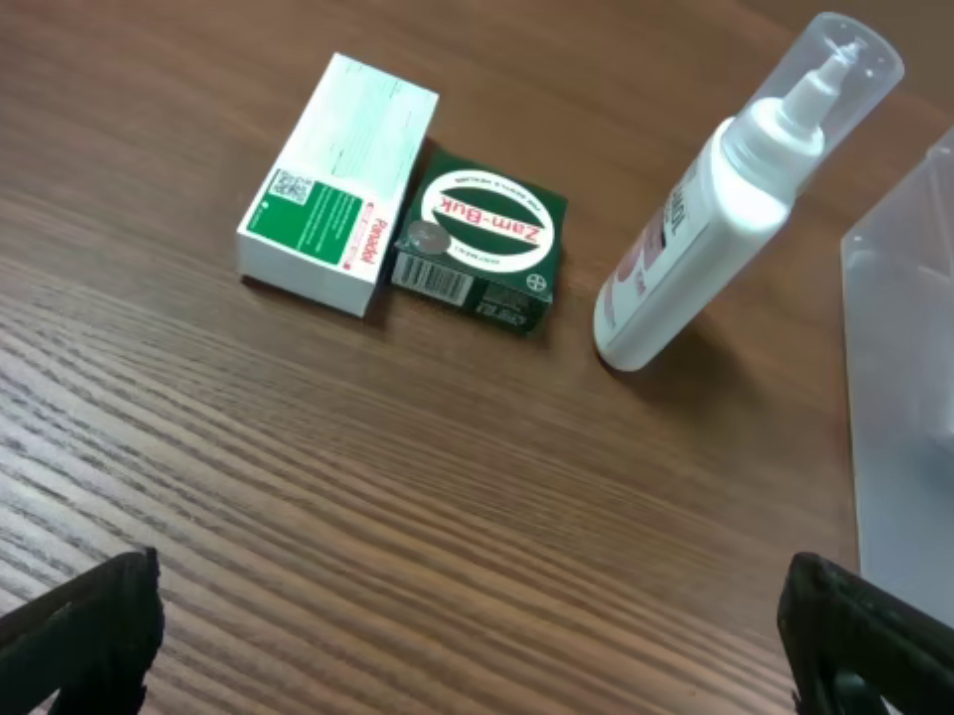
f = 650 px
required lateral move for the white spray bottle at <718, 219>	right
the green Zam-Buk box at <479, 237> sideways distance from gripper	0.3 cm right
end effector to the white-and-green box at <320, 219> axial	16.3 cm
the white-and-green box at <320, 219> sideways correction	5.5 cm left
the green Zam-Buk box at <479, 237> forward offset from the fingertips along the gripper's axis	18.2 cm
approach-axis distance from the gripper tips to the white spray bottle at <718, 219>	13.0 cm
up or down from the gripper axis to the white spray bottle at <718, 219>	up
